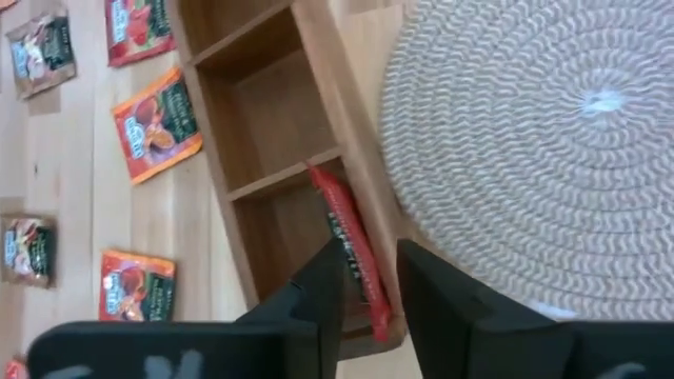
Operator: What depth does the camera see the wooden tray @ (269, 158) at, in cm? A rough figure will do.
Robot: Depth: 21cm.
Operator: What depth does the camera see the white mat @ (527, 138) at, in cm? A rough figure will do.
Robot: Depth: 16cm.
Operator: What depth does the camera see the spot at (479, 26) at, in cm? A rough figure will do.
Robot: Depth: 17cm.
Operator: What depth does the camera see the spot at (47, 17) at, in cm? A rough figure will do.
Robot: Depth: 30cm.
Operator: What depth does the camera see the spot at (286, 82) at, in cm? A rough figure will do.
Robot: Depth: 21cm.
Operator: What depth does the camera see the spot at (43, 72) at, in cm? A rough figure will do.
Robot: Depth: 30cm.
